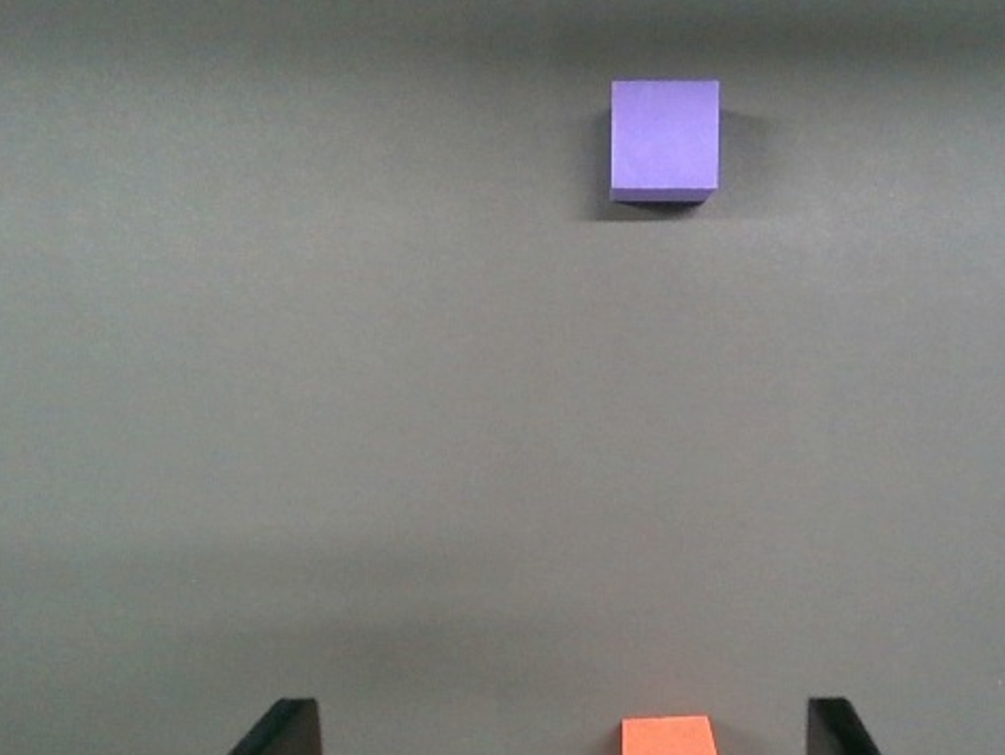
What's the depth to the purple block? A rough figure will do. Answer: About 19 inches.
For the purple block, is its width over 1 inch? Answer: Yes.
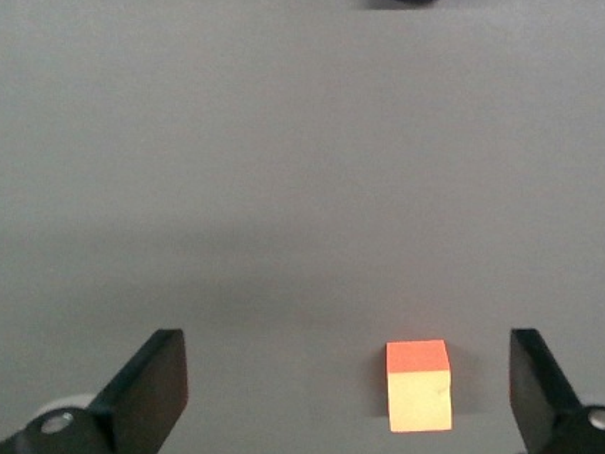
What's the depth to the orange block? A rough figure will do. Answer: About 21 inches.
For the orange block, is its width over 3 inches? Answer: No.
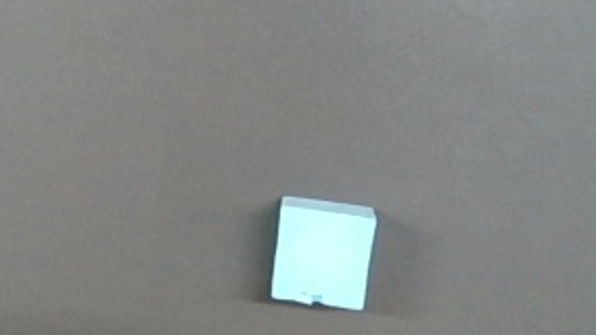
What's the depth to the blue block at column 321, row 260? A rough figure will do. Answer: About 20 inches.
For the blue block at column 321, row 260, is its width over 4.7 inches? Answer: No.
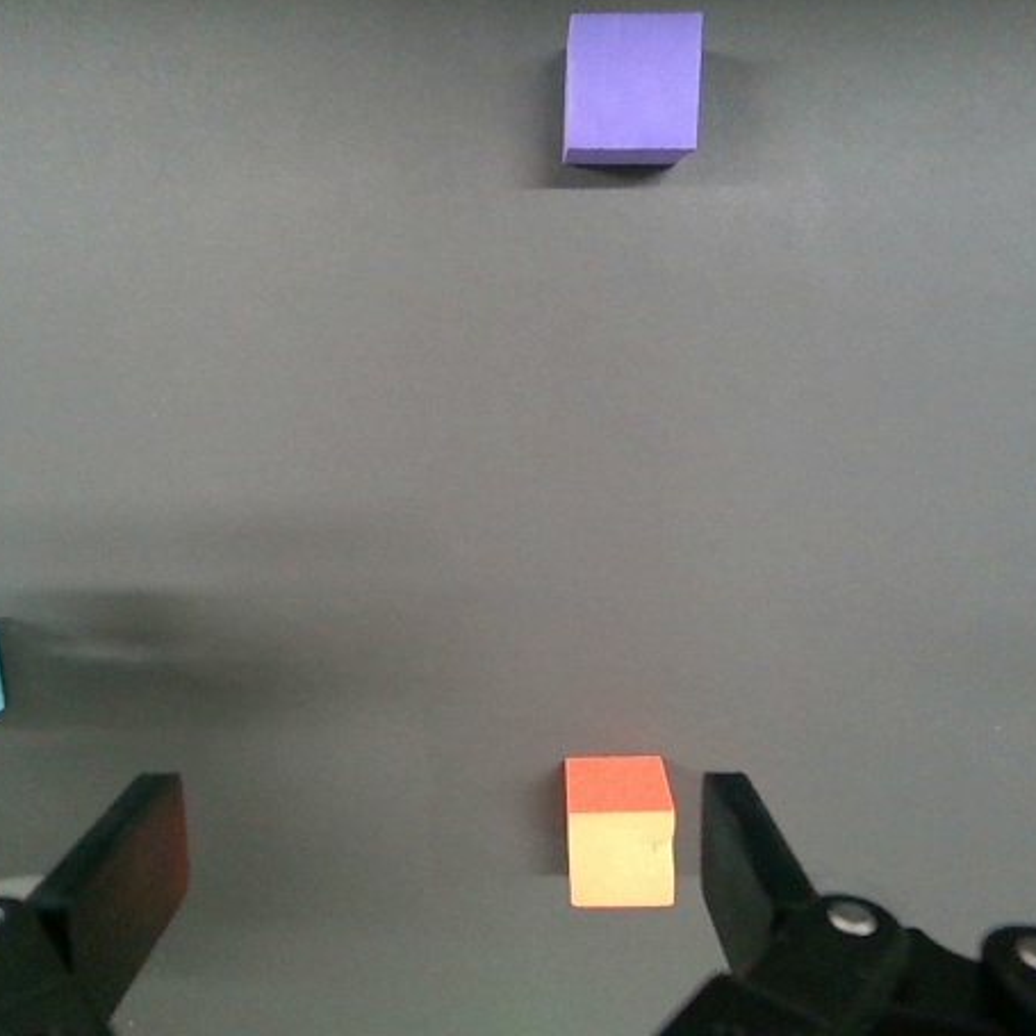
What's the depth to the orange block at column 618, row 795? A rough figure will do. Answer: About 20 inches.
